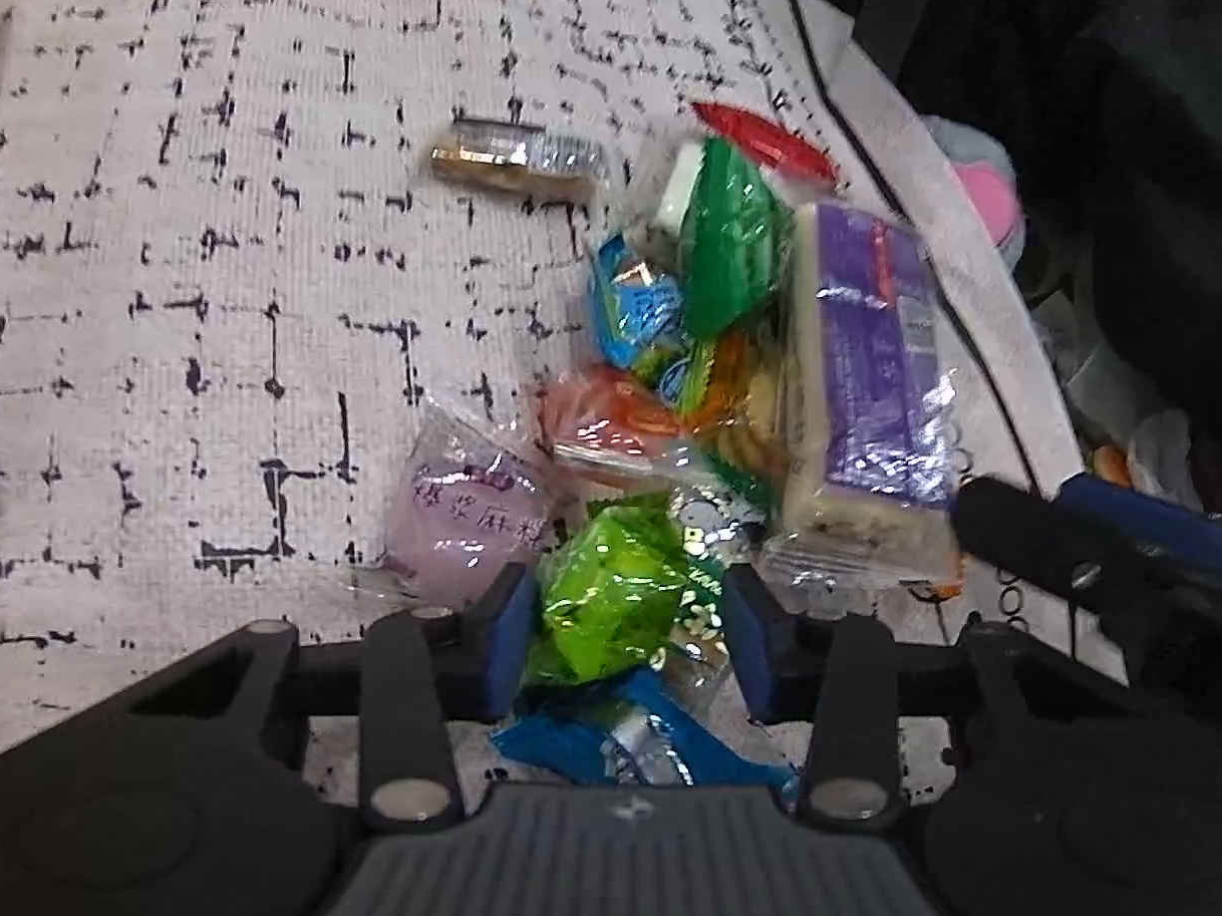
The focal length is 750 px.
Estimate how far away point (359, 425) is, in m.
0.188
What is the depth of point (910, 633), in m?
0.236
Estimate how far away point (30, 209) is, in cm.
16.0
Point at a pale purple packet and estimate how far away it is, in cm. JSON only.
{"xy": [468, 505], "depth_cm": 17.1}
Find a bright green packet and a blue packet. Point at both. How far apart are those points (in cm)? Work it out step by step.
Bright green packet: at (735, 224), depth ≈ 19.4 cm
Blue packet: at (624, 731), depth ≈ 13.9 cm
Offset across the image ≈ 11.7 cm
Depth offset = 19.4 - 13.9 = 5.5 cm
Total distance = √(offset across the image² + depth offset²) = √(11.7² + 5.5²) = 12.9 cm
